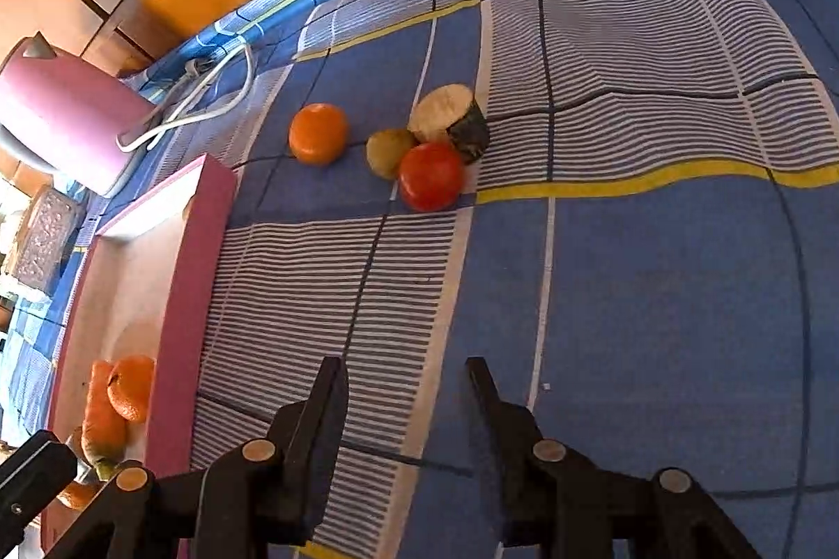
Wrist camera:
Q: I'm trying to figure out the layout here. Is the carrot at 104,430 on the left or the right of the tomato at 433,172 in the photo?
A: left
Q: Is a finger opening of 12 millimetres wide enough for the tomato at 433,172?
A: no
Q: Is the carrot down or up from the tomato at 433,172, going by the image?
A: down
